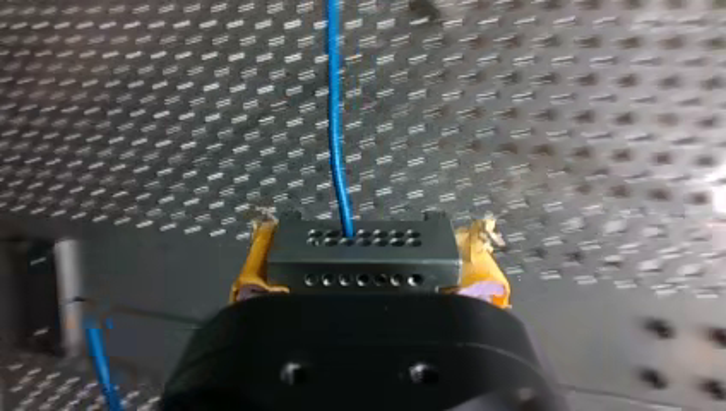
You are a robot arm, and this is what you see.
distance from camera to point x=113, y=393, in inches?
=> Point x=113, y=393 lies at roughly 16.1 inches from the camera.
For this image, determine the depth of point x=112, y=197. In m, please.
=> From the viewpoint of this photo, point x=112, y=197 is 0.380 meters away.
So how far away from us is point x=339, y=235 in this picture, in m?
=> Point x=339, y=235 lies at roughly 0.122 meters from the camera.
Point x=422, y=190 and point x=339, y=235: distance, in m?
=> The estimated distance from point x=339, y=235 to point x=422, y=190 is 0.197 meters.
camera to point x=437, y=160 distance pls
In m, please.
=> The estimated depth of point x=437, y=160 from the camera is 0.307 meters.
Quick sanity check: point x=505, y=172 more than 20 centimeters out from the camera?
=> Yes
